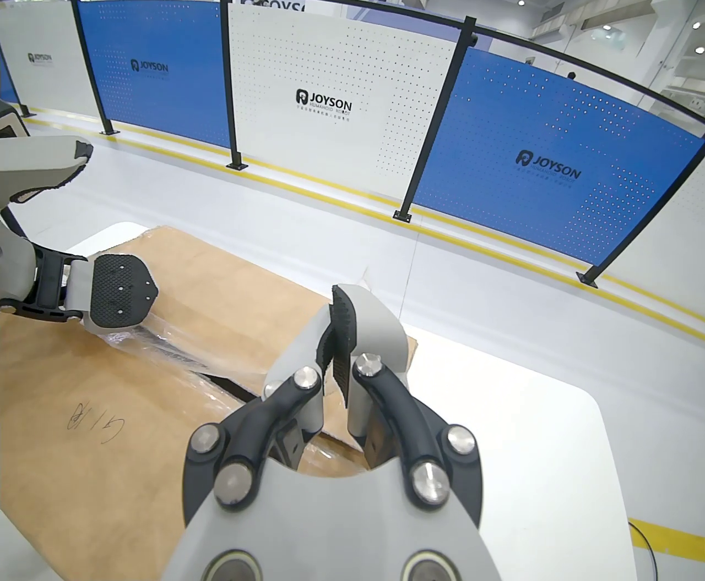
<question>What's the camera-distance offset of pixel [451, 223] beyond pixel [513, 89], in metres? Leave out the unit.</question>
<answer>0.69</answer>
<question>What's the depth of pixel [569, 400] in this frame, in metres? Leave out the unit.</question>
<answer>0.43</answer>
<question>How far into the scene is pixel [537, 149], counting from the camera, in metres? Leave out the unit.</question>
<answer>1.56</answer>
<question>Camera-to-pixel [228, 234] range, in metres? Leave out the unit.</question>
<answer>1.56</answer>
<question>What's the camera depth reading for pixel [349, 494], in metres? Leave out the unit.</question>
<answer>0.06</answer>
